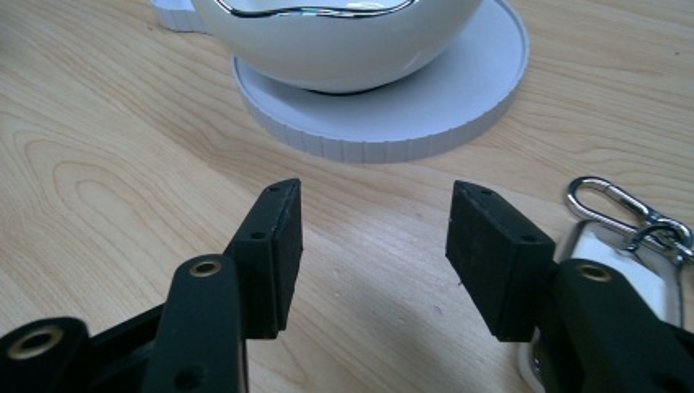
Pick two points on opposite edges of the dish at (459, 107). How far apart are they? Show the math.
Physical size ≈ 14.2 cm
Edge pixels: (259, 123), (528, 62)
Size in pixels = √((528 − 259)² + (123 − 62)²) = 276 px
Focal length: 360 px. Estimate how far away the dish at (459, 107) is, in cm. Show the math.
Depth = focal length × physical size ÷ size in pixels = 360 × 14.2 ÷ 276 = 18.5 cm
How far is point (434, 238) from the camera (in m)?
0.15
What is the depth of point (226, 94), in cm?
20.8
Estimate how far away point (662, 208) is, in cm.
15.0
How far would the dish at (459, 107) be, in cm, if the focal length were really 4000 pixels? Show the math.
Depth = focal length × physical size ÷ size in pixels = 4000 × 14.2 ÷ 276 = 205.8 cm
